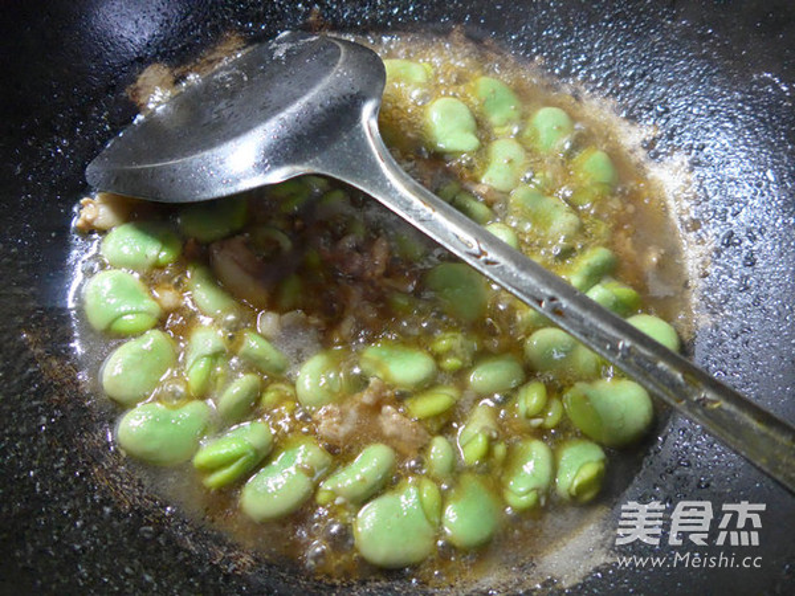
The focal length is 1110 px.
[request] How long is the browned meat piece at pixel (370, 421) please?
a: 0.016 meters b: 0.030 meters
[reply] b
[request] Does the browned meat piece at pixel (370, 421) surpass 0.03 meters in width?
a: No b: Yes
[reply] a
[request] Grasp planning: width of the green broad bean at pixel (163, 432)?
[reply] 0.017 meters
[request] Estimate the camera's range to the browned meat piece at pixel (370, 421).
a: 0.291 meters b: 0.469 meters
[reply] a
[request] Could you estimate how far the green broad bean at pixel (163, 432) is from the camera?
a: 0.288 meters b: 0.180 meters c: 0.463 meters
[reply] a
[request] How long is it, the green broad bean at pixel (163, 432)?
a: 0.024 meters b: 0.096 meters c: 0.192 meters d: 0.048 meters
[reply] a
[request] Taking depth into account, what's the distance between the browned meat piece at pixel (370, 421) and the green broad bean at pixel (163, 432)?
a: 0.054 meters b: 0.025 meters
[reply] a
